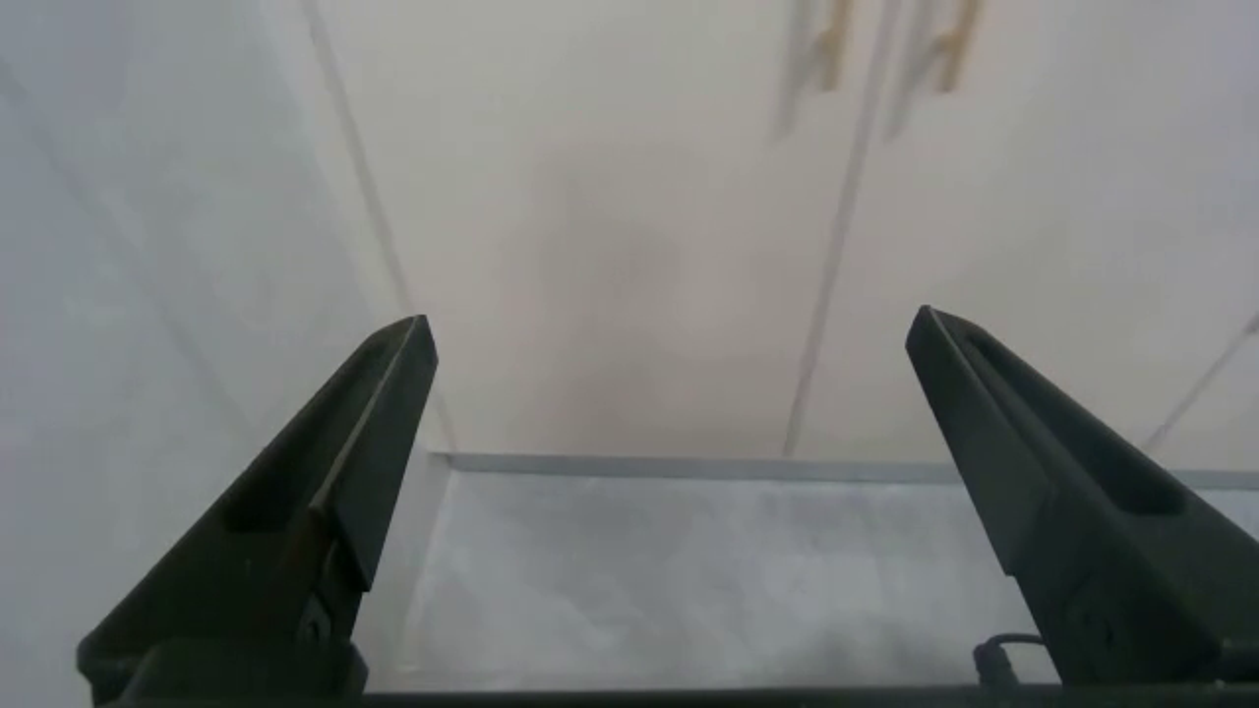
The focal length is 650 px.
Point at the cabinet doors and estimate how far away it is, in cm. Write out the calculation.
Position in the image: (650, 217)
Edge pixels: (394, 228), (829, 228)
Size in pixels = 829 - 394 = 435 px
Actual size ≈ 36.5 cm
Depth = focal length × actual size / size in pixels = 650 × 36.5 / 435 = 54.5 cm
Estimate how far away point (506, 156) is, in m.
0.495
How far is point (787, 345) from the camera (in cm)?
62.3
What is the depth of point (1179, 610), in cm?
7.0
